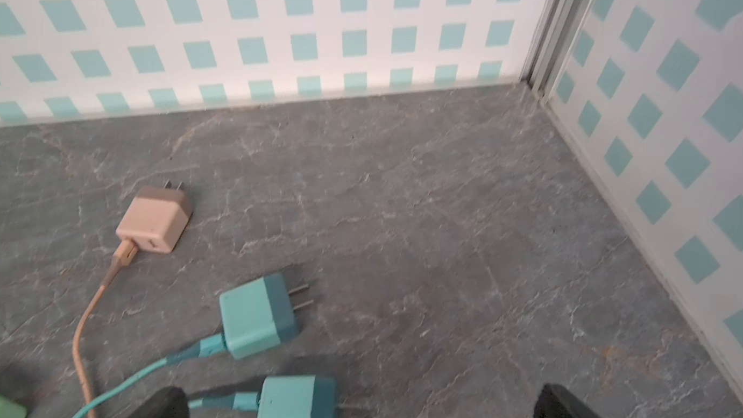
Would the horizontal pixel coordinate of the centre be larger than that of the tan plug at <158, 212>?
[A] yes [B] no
A
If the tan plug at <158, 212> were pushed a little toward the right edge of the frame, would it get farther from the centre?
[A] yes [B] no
B
